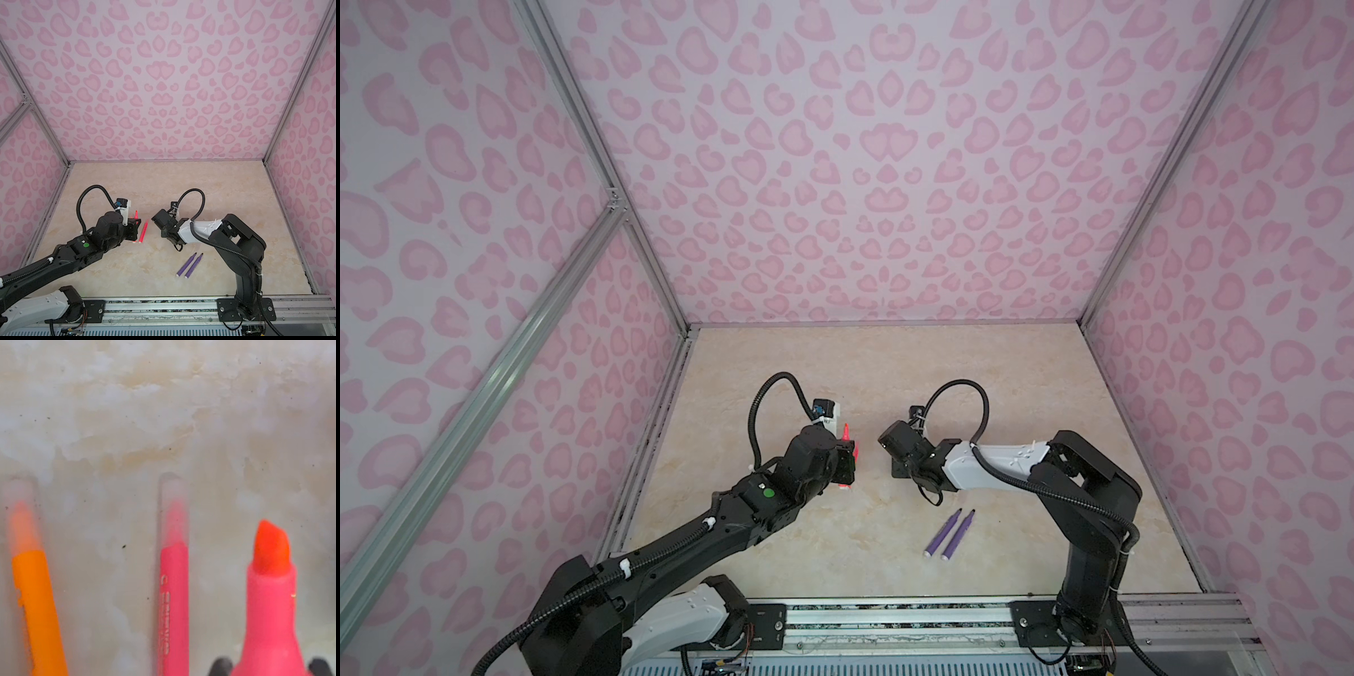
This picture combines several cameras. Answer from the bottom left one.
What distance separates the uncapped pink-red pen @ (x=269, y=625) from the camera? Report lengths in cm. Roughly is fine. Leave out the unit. 7
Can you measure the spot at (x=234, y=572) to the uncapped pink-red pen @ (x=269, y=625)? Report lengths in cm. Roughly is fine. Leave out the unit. 19
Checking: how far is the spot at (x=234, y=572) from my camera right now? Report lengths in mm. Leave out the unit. 258
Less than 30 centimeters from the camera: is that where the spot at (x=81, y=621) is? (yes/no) yes
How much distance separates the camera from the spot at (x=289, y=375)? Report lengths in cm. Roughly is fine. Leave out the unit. 30
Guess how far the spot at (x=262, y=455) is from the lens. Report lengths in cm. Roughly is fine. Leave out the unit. 28
